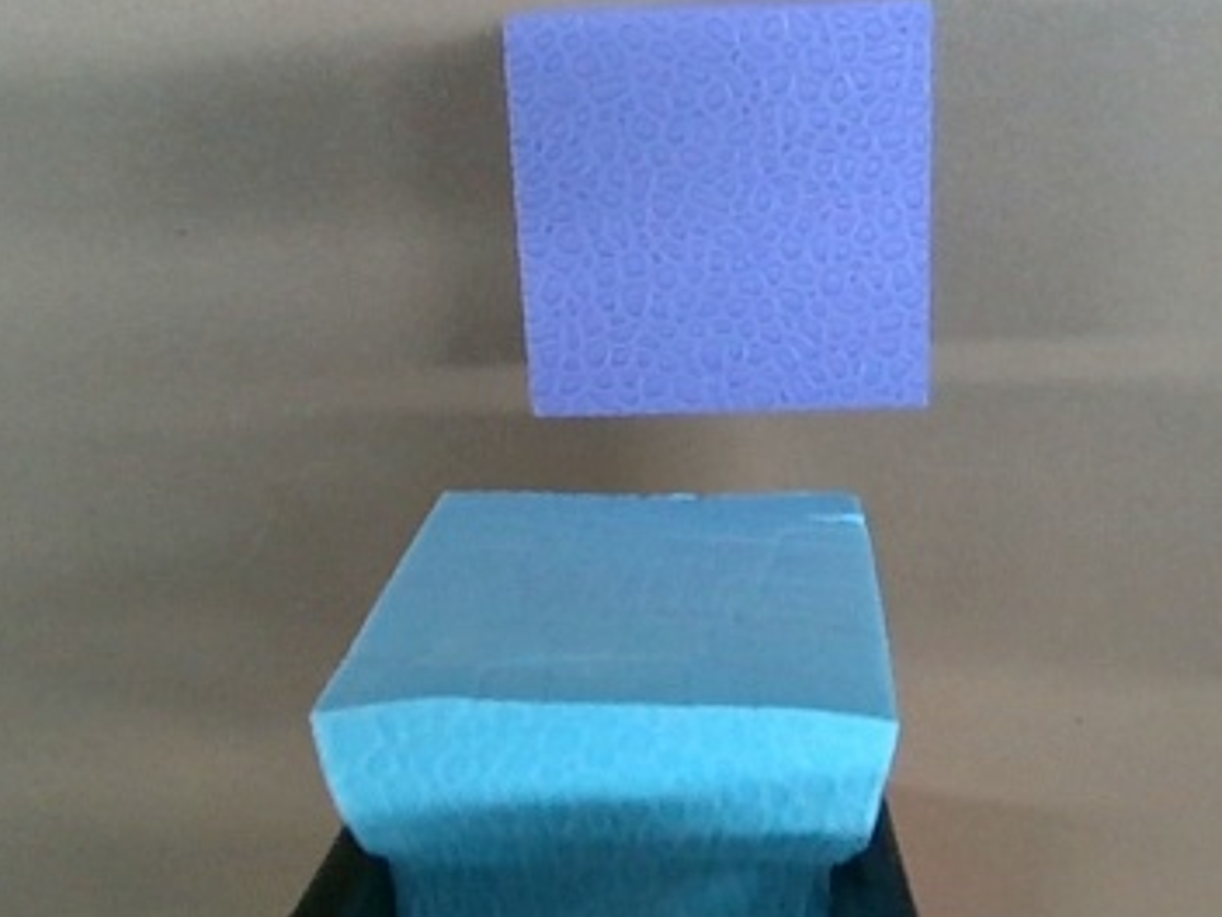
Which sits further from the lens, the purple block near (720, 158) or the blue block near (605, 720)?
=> The purple block sits farther back.
